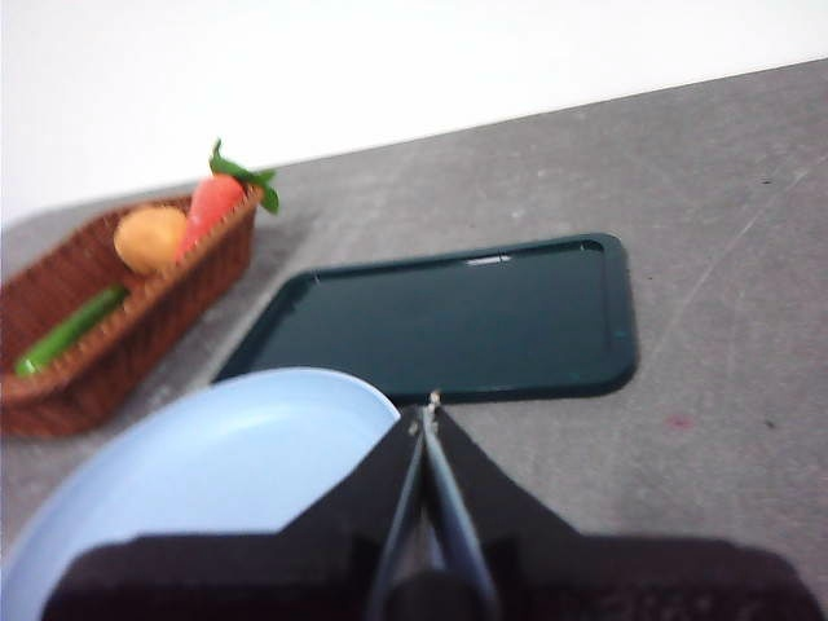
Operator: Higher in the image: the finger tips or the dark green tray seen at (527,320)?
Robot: the dark green tray seen at (527,320)
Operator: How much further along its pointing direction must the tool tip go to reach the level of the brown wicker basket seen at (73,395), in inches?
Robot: 8.2 inches
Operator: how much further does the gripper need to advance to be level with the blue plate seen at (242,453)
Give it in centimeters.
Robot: 16.8 centimeters
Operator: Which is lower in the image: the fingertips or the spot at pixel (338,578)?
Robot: the spot at pixel (338,578)
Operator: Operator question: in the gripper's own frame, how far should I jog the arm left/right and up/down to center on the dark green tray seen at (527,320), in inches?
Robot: 2.5 inches right; 2.6 inches down
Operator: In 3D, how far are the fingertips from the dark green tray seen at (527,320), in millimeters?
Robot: 251 millimeters
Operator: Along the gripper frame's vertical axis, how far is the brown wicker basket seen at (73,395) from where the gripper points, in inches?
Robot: 4.1 inches down
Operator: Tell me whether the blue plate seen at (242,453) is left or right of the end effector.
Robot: left
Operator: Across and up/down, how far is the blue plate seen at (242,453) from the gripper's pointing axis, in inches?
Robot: 4.0 inches left; 4.7 inches down
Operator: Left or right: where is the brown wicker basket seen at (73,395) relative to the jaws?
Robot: left
